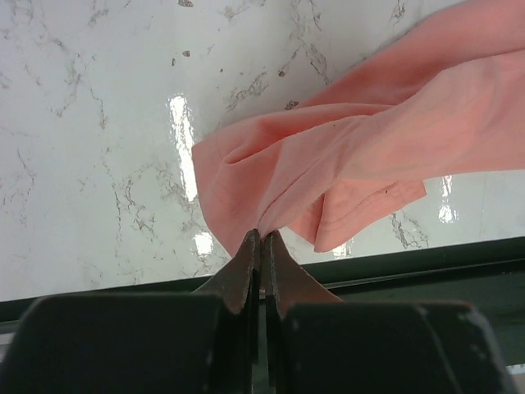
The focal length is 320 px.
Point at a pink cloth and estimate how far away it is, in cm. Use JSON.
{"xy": [431, 108], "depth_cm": 21.5}
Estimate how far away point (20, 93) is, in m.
0.232
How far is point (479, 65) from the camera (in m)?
0.228
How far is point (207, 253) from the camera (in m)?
0.281
